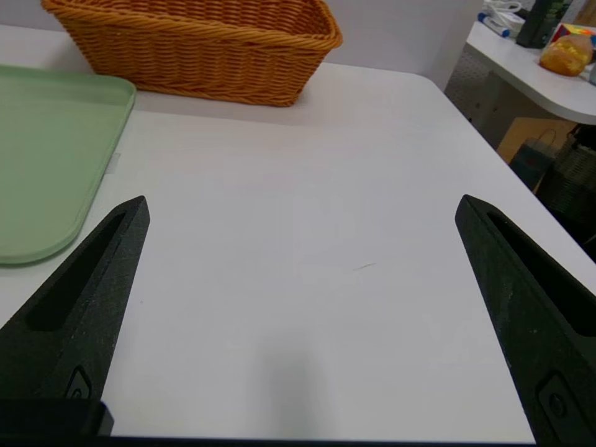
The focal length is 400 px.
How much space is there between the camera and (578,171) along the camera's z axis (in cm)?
144.8

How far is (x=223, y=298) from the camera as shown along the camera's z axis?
0.244m

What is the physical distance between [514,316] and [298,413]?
5.47 inches

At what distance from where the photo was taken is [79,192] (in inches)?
11.30

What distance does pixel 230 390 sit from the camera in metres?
0.201

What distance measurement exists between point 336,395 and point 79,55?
1.589 feet

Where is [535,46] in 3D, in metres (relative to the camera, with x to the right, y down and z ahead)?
(0.493, -0.370, 0.878)

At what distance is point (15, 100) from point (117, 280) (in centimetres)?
38.1

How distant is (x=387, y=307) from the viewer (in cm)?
26.4

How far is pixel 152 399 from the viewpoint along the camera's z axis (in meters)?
0.190

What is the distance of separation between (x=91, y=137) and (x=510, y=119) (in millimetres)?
924

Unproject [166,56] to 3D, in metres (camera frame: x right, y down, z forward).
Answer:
(-0.133, -0.167, 0.394)

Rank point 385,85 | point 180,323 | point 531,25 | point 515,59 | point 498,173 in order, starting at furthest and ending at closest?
point 531,25 > point 515,59 > point 385,85 > point 498,173 > point 180,323

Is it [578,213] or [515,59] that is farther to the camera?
[578,213]

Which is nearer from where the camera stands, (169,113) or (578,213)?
(169,113)

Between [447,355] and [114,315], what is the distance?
0.689 ft

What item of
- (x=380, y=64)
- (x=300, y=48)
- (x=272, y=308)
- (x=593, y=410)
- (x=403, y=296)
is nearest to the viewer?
(x=593, y=410)

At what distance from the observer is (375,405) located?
211 millimetres

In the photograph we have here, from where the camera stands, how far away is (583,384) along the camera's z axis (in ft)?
0.234

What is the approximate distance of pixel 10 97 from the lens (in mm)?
367

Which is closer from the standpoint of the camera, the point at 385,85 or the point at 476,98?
the point at 385,85

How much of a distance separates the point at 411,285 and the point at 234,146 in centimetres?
20.3

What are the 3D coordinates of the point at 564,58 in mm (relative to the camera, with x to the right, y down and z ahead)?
(471, -292, 750)
